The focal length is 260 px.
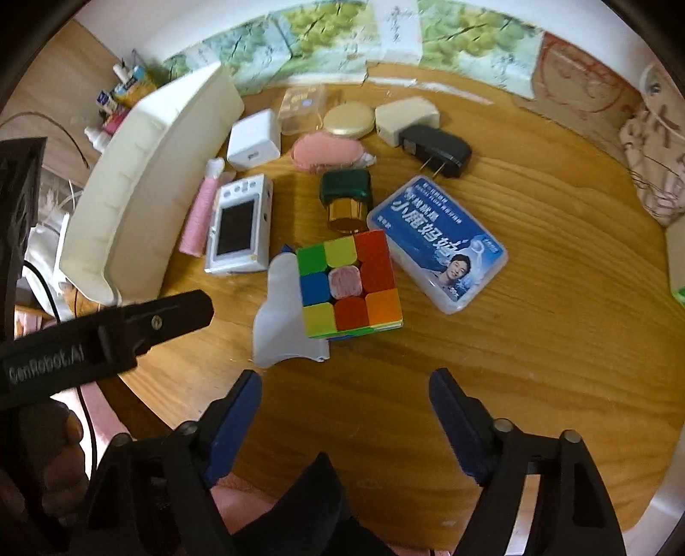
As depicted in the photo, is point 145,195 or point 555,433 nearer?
point 555,433

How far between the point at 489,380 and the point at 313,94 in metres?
0.318

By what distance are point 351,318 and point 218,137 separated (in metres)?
0.287

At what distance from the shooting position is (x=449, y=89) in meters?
0.217

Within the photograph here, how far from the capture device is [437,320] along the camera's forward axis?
0.186 m

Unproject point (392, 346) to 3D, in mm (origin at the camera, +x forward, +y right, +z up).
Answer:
(190, 33, -32)

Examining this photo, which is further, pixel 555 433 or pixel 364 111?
pixel 364 111

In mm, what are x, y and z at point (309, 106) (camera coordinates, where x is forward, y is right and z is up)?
(215, -38, 201)

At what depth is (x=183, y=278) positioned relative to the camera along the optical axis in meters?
0.241

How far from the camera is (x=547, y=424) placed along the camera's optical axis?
15.2 centimetres

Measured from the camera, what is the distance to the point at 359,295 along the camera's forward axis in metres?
0.146

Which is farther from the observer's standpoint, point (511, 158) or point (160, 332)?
point (511, 158)

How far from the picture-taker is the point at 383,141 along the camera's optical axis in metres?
0.220

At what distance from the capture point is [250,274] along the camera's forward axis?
22.3 centimetres

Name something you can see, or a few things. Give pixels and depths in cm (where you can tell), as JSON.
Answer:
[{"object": "beige adapter", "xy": [407, 118], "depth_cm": 19.3}, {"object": "colour cube", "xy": [349, 285], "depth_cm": 14.7}, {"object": "empty white tray", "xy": [141, 171], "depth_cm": 17.2}, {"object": "green-capped bottle", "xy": [346, 199], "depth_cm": 18.0}, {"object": "gold compact", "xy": [349, 120], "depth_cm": 21.5}, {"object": "clear box", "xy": [302, 107]}]

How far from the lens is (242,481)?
7.68 inches

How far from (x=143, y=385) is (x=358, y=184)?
1.044 feet

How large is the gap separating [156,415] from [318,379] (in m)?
0.219
